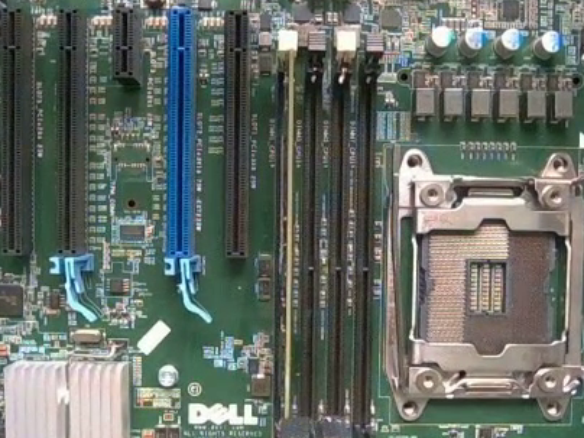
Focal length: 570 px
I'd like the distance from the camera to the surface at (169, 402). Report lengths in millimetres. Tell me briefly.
The distance from the camera to the surface at (169, 402) is 214 millimetres.
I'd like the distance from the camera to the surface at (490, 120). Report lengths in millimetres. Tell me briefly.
The distance from the camera to the surface at (490, 120) is 222 millimetres.
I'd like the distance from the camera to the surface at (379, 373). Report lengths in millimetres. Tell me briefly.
The distance from the camera to the surface at (379, 373) is 218 millimetres.
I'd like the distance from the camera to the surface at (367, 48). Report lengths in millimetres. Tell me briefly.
The distance from the camera to the surface at (367, 48) is 201 millimetres.
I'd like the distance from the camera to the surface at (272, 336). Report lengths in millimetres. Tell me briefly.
The distance from the camera to the surface at (272, 336) is 217 millimetres.
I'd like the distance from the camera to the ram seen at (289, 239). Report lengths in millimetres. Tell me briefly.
The distance from the camera to the ram seen at (289, 239) is 212 millimetres.
